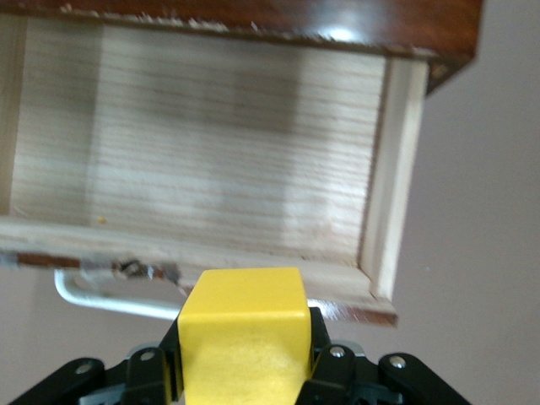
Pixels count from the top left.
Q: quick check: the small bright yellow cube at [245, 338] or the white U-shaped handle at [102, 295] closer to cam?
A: the small bright yellow cube
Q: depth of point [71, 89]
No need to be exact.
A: roughly 28 centimeters
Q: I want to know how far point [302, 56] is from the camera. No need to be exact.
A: roughly 27 centimeters
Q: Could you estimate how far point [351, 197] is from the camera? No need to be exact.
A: roughly 27 centimeters
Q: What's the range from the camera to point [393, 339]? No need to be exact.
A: roughly 38 centimeters
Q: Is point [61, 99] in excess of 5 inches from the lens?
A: yes
